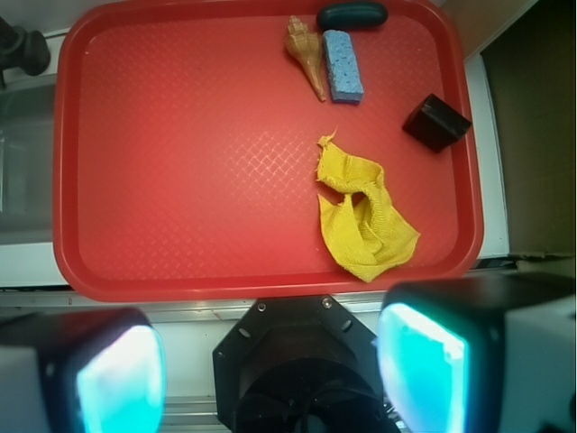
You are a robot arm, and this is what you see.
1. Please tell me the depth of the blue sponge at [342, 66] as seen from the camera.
28.1 cm
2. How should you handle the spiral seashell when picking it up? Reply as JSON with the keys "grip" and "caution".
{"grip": "close gently around the wider part of the shell", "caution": "avoid squeezing hard or pressing on the narrow tip, as it may chip"}
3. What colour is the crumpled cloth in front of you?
The crumpled cloth is yellow.
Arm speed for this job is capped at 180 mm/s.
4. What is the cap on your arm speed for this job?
My arm speed is capped at 180 mm/s for this job.
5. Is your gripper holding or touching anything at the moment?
No, my gripper isn't holding or touching any of the objects.
